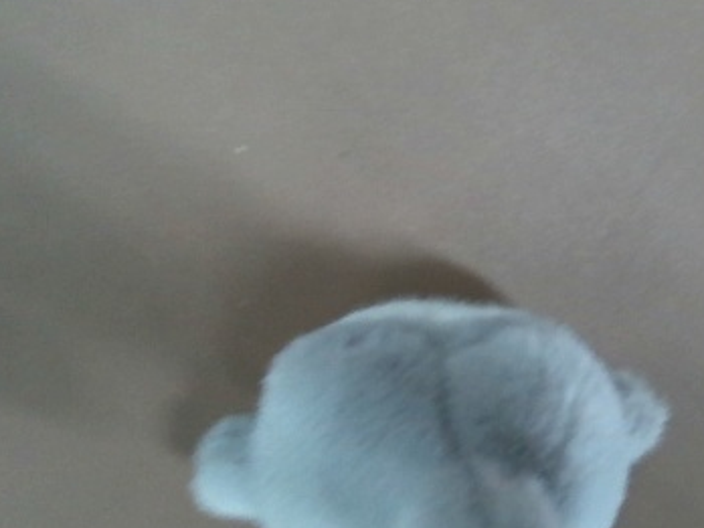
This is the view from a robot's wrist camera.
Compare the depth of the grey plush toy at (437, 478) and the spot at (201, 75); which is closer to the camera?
the grey plush toy at (437, 478)
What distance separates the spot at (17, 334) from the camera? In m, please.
about 0.214 m
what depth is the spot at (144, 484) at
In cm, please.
about 22.7 cm
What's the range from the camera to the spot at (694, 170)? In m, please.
about 0.215 m
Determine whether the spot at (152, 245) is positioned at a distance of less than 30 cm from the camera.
yes
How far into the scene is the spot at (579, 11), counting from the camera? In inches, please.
about 7.9 in
